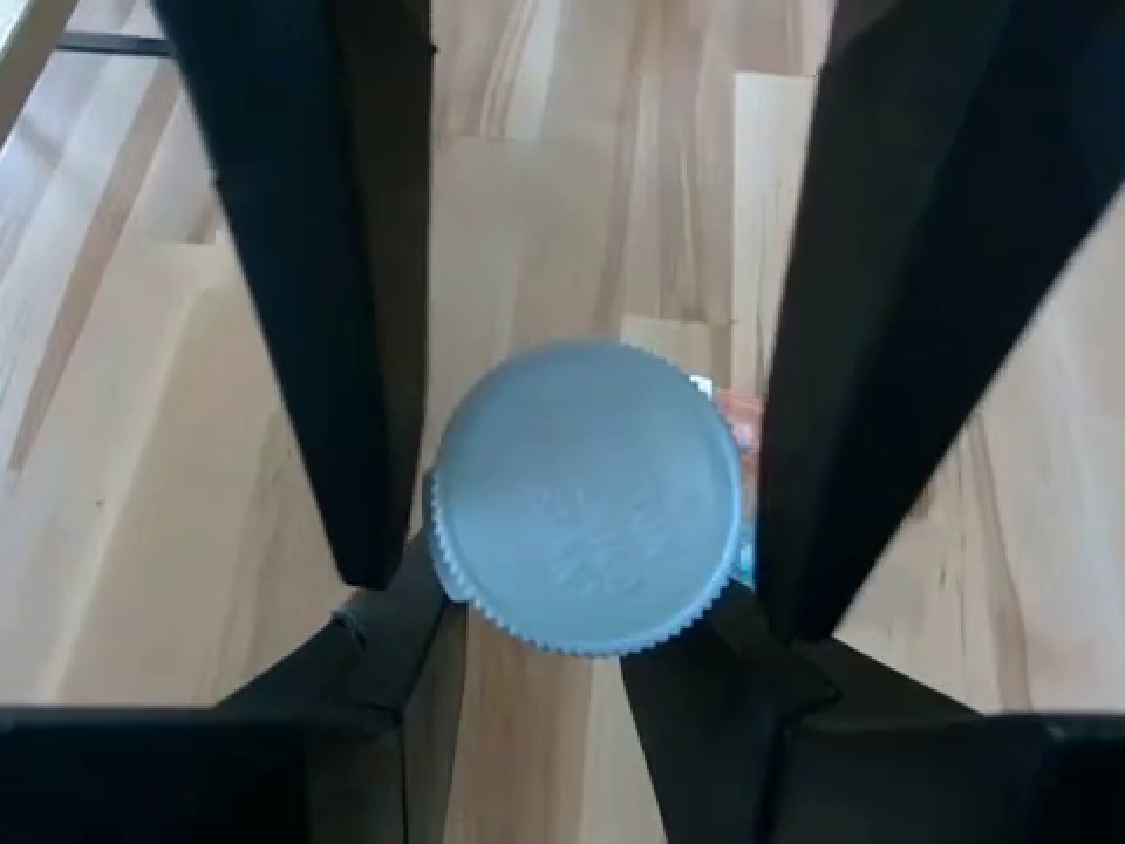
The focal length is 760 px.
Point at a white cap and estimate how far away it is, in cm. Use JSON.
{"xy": [584, 472], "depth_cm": 6.8}
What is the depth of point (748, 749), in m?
0.065
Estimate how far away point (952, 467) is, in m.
0.276
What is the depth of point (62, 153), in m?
0.351
